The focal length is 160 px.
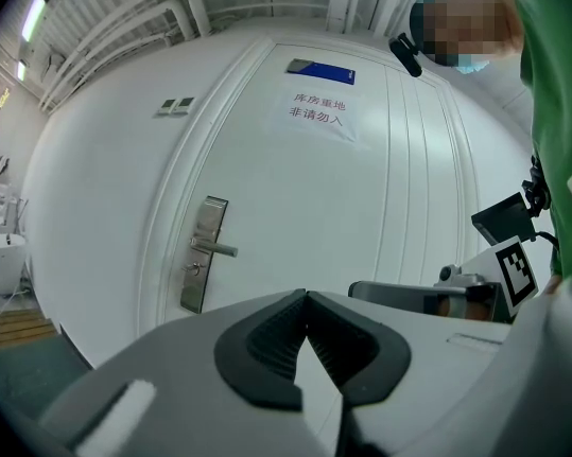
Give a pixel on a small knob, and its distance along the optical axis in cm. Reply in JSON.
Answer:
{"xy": [192, 268], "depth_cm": 40.8}

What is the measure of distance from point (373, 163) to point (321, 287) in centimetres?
36.9

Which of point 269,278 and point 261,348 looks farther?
point 269,278

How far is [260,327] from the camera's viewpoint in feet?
0.240

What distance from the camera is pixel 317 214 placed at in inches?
15.45

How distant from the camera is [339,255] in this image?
1.235 ft

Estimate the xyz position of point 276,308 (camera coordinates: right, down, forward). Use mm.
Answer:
(-6, 47, 90)

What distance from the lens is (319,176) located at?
0.402 m

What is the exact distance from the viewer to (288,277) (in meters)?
0.384

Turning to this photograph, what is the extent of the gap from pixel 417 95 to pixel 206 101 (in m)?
0.845

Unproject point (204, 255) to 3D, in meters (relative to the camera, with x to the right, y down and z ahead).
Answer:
(-0.217, 0.072, 0.409)

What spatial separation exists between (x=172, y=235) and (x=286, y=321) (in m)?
0.461

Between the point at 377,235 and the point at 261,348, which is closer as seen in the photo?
the point at 261,348

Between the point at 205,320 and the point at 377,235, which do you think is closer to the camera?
the point at 205,320

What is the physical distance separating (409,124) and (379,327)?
2.136ft

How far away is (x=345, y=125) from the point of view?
16.22 inches

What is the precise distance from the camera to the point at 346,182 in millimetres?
394

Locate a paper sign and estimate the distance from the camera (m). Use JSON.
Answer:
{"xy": [317, 113], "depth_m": 0.424}

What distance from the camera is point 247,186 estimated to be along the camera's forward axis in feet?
1.373
